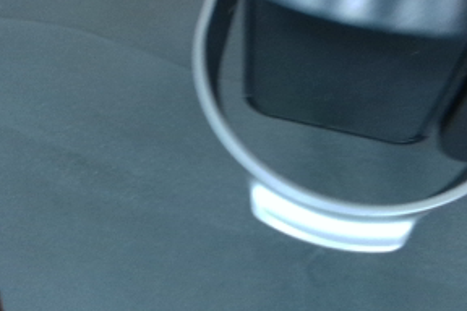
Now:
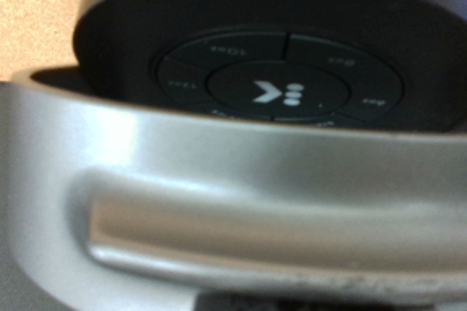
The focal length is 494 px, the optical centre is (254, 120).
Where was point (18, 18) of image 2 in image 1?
out of view
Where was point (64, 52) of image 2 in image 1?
out of view
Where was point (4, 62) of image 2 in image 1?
out of view
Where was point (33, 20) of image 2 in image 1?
out of view
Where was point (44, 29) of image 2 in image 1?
out of view
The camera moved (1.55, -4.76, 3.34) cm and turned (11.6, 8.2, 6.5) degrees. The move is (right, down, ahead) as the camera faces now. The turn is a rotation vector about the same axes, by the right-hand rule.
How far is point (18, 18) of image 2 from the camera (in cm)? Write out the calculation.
Match in image 1: out of view, so can't triangulate
Depth by eye ≈ 52.9 cm
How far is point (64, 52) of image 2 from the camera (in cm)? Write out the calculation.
Match in image 1: out of view, so can't triangulate
Depth by eye ≈ 55.6 cm
